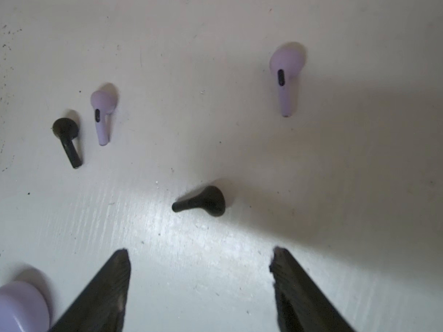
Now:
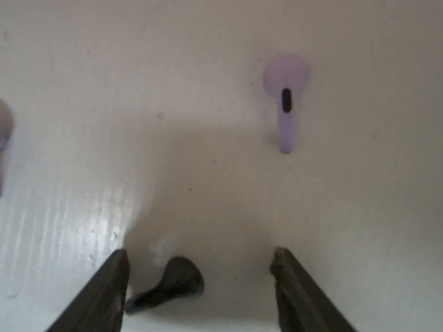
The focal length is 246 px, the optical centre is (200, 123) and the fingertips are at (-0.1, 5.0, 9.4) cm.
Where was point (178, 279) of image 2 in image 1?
[210, 196]
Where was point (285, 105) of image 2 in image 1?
[280, 81]
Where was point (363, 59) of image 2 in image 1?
[347, 47]
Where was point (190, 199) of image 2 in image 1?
[220, 149]
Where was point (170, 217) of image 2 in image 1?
[207, 159]
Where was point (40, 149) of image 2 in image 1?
[132, 113]
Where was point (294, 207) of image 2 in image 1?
[294, 158]
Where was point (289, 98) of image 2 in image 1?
[283, 76]
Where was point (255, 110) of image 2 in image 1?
[266, 88]
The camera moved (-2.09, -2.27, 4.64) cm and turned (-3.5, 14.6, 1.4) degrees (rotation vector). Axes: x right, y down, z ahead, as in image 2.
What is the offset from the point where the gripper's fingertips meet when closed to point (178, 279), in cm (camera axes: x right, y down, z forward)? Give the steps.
Same point in image 1: (210, 196)
Lens distortion: small
With the camera's turn undone = (210, 196) rotated by (3.5, -14.6, -1.4) degrees = (148, 182)
Shift in y = 182 − 279 = -97 px
Pixels from centre = 182 − 123 = 59 px
Depth = (focal length × move down − pixels from centre × move ahead) / shift = (246 × (-2.27) − 59 × 4.64) / (-97) = (-558.42 − 273.76) / (-97) = -832.18 / (-97) = 8.6 cm
Right of the camera ≈ -0.8 cm
Down from the camera ≈ 5.1 cm
From the fingertips = (right, down, depth) − fingertips = (-0.8, 5.1, 8.6) − (-0.1, 5.0, 9.4) = (-0.7, 0.1, -0.8) cm
Between the fingers? yes
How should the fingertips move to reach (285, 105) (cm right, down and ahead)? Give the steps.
Same point in image 1: (280, 81)
Lens distortion: small
With the camera's turn undone = (280, 81) rotated by (3.5, -14.6, -1.4) degrees = (214, 67)
Shift in x = 214 − 285 = -71 px
Pixels from centre = 214 − 200 = 14 px
Depth = (focal length × move right − pixels from centre × move ahead) / shift = (246 × (-2.09) − 14 × 4.64) / (-71) = (-514.14 − 64.96) / (-71) = -579.1 / (-71) = 8.2 cm
Right of the camera = (x − centre x) × depth / focal length = (285 − 200) × 8.2 / 246 = 2.8 cm
Down from the camera = (y − centre y) × depth / focal length = (105 − 123) × 8.2 / 246 = -0.6 cm
From the fingertips = (right, down, depth) − fingertips = (2.8, -0.6, 8.2) − (-0.1, 5.0, 9.4) = (2.9, -5.6, -1.2) cm
Between the fingers? no
